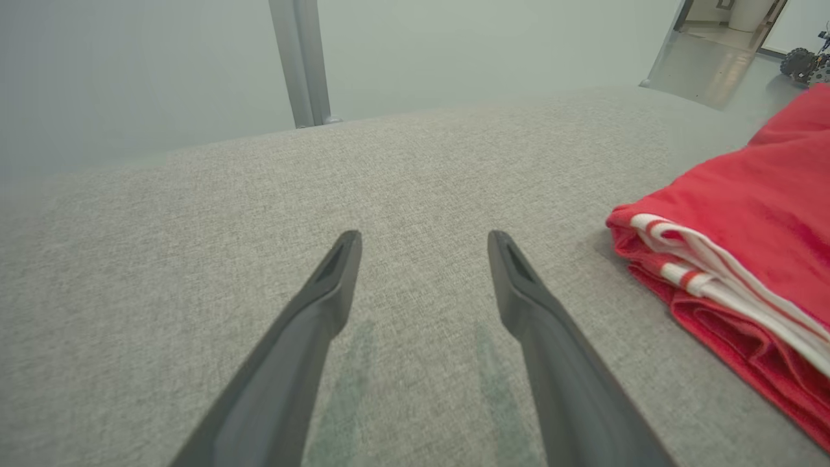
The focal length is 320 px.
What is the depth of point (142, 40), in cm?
38.5
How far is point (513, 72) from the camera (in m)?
0.688
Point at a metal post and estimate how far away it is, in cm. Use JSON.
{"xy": [302, 65], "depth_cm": 49.7}
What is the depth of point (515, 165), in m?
0.224
